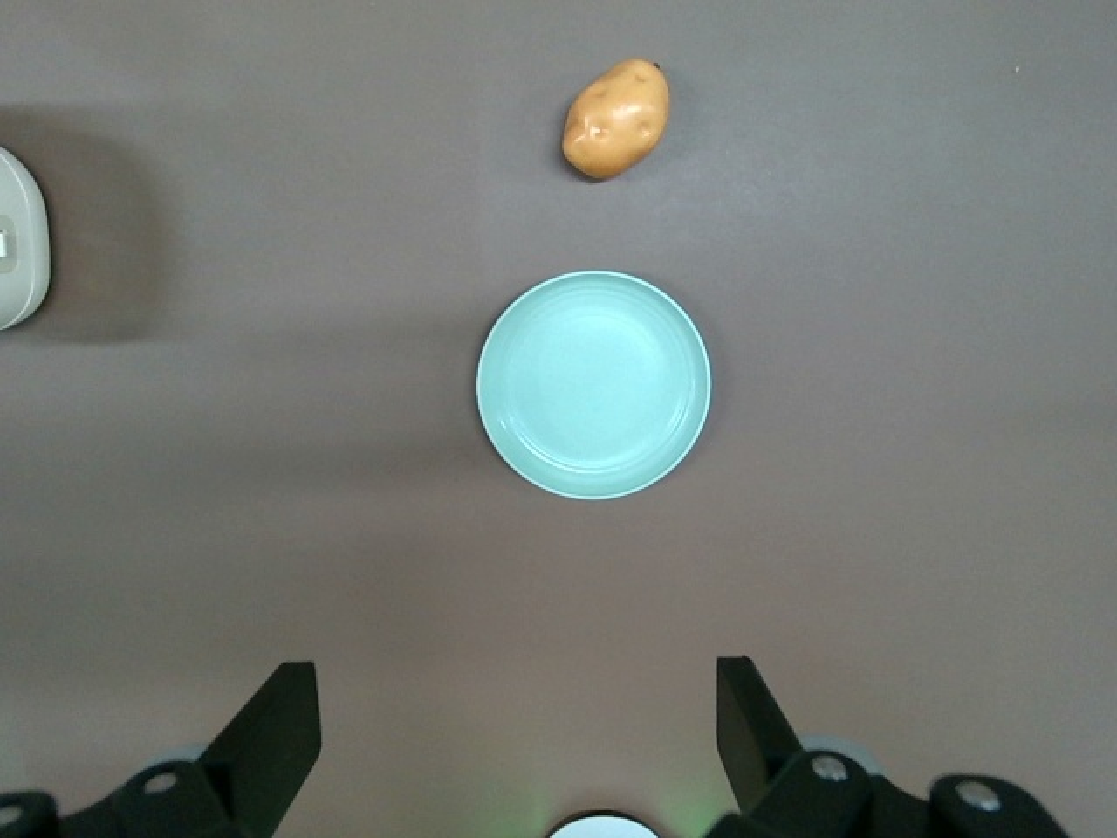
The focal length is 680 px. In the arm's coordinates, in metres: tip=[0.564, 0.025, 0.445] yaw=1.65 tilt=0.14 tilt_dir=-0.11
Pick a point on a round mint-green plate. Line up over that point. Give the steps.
Round mint-green plate: at (596, 365)
Going straight down, the gripper lands at: (569, 349)
Error right in the image ≈ 0.023 m
Error up in the image ≈ -0.015 m
Image right, in the arm's axes = (cos(yaw), sin(yaw)) = (cos(1.65), sin(1.65)) = (-0.079, 0.997)
Image up, in the arm's axes = (-sin(yaw), cos(yaw)) = (-0.997, -0.079)
Move = error right × image right + error up × image up = 0.023 × (-0.079, 0.997) + (-0.015) × (-0.997, -0.079) = (0.013, 0.024) m
New position = tip + move = (0.564, 0.025) + (0.013, 0.024) = (0.577, 0.049) m
Distance to move = √(0.013² + 0.024²) = 0.027 m
Lined up to begin with (within 0.02 m)? 0.027 ≥ 0.02, so no
